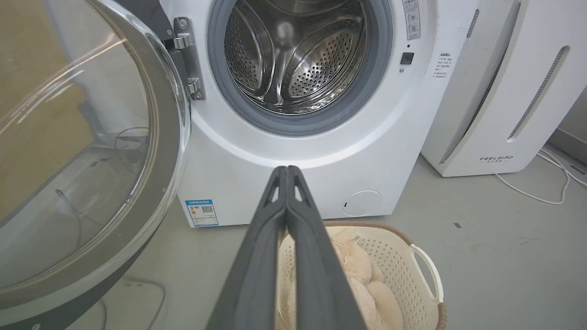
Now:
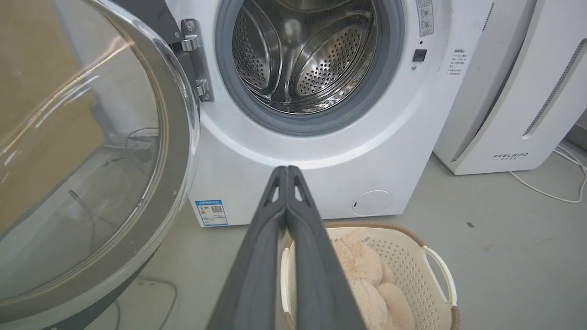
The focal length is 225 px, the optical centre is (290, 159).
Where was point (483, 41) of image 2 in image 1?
[469, 48]
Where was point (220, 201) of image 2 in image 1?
[210, 201]
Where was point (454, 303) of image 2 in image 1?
[440, 300]
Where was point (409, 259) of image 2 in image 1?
[398, 258]
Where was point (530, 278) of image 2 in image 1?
[515, 277]
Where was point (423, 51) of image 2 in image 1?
[411, 54]
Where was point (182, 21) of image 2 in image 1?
[175, 19]
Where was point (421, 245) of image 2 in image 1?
[409, 244]
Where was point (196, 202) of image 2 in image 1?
[186, 202]
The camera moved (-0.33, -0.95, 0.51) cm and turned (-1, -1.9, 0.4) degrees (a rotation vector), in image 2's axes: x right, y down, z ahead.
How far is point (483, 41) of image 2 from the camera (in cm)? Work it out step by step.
In image 1: (469, 48)
Lens distortion: too large to triangulate
Depth by eye: about 65.4 cm
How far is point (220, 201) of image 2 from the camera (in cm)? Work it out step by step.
In image 1: (210, 201)
Lens distortion: small
Without the rotation = (210, 201) rotated by (1, 1.9, -0.4) degrees = (219, 197)
Parallax in y = 197 - 201 = -4 px, too small to triangulate
Depth by eye: about 58.9 cm
